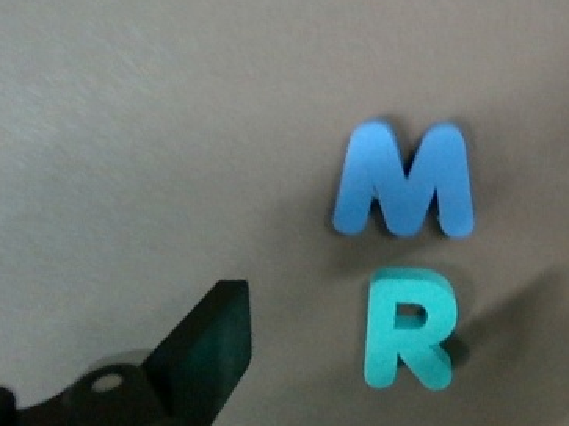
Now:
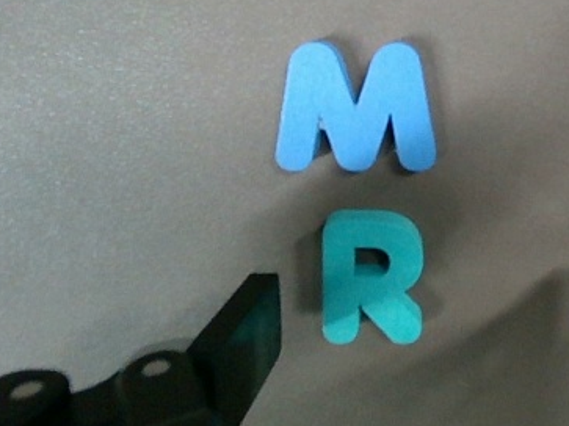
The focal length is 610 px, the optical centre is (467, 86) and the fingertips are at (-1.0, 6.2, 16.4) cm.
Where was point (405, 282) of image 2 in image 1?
[439, 335]
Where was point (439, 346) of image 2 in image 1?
[467, 393]
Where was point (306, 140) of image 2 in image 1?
[361, 208]
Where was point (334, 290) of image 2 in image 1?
[376, 340]
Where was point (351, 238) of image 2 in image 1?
[393, 294]
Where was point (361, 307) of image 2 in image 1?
[399, 356]
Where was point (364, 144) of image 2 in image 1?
[411, 213]
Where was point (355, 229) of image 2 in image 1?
[397, 286]
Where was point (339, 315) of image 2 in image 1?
[379, 362]
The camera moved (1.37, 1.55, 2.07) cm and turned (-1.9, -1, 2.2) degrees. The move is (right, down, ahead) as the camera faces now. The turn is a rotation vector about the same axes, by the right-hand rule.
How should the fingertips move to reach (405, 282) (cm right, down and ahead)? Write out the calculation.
Match in image 1: (439, 335)
Lens distortion: small
Corrected for the turn = (439, 335) rotated by (1.9, 1, -2.2) degrees = (459, 312)
Parallax in x = 459 - 405 = 54 px
Pixels from centre = 459 - 467 = -8 px
Depth = (focal length × move right - pixels from centre × move ahead) / parallax = (610 × 1.37 - (-8) × 2.07) / 54 = (835.7 - (-16.56)) / 54 = 852.26 / 54 = 15.8 cm
Right of the camera = (x - centre x) × depth / focal length = (405 - 467) × 15.8 / 610 = -1.6 cm
Down from the camera = (y - centre y) × depth / focal length = (282 - 86) × 15.8 / 610 = 5.1 cm
From the fingertips = (right, down, depth) - fingertips = (-1.6, 5.1, 15.8) - (-1.0, 6.2, 16.4) = (-0.6, -1.1, -0.6) cm
Between the fingers? maybe
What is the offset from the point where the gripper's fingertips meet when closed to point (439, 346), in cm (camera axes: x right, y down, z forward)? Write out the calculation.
Match in image 1: (467, 393)
Lens distortion: small
Corrected for the turn = (467, 393) rotated by (1.9, 1, -2.2) degrees = (489, 368)
Parallax in x = 489 - 439 = 50 px
Pixels from centre = 489 - 467 = 22 px
Depth = (focal length × move right - pixels from centre × move ahead) / parallax = (610 × 1.37 - 22 × 2.07) / 50 = (835.7 - 45.54) / 50 = 790.16 / 50 = 15.8 cm
Right of the camera = (x - centre x) × depth / focal length = (439 - 467) × 15.8 / 610 = -0.7 cm
Down from the camera = (y - centre y) × depth / focal length = (346 - 86) × 15.8 / 610 = 6.7 cm
From the fingertips = (right, down, depth) - fingertips = (-0.7, 6.7, 15.8) - (-1.0, 6.2, 16.4) = (0.3, 0.5, -0.6) cm
Between the fingers? yes
